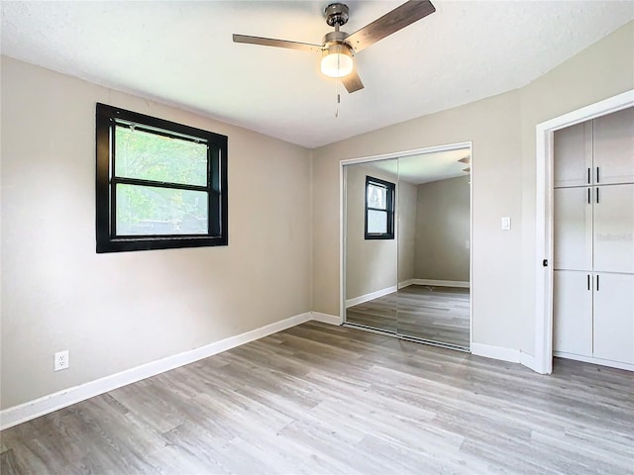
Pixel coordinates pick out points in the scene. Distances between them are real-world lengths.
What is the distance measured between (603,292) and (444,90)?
7.69 feet

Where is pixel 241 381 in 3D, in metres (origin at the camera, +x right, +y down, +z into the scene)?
(-0.63, 1.20, 2.71)

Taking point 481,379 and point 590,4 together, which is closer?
point 590,4

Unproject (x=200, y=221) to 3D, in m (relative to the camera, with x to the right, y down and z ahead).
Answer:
(-1.17, -0.16, 3.26)

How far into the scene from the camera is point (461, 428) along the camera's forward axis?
2.02 metres

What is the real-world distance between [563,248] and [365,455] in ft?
9.08

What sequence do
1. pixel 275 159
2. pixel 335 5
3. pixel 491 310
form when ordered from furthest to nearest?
1. pixel 275 159
2. pixel 491 310
3. pixel 335 5

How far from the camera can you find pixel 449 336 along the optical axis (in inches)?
142

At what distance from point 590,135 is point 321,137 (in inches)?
107

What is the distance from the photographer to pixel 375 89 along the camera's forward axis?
285 centimetres

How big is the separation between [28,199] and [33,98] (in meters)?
0.69

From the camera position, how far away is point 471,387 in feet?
8.41

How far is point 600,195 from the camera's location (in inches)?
117

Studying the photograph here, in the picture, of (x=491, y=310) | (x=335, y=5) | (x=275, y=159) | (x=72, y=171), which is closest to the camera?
(x=335, y=5)

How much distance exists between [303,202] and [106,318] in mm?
2648

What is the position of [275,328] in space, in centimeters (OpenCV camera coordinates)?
(-51, 112, 402)

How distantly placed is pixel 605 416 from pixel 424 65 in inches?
108

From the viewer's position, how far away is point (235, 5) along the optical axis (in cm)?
177

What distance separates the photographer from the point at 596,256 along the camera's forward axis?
3.00 meters

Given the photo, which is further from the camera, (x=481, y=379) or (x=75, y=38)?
(x=481, y=379)

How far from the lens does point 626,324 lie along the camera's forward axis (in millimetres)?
2861

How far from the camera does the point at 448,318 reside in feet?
12.7

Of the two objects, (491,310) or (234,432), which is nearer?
(234,432)
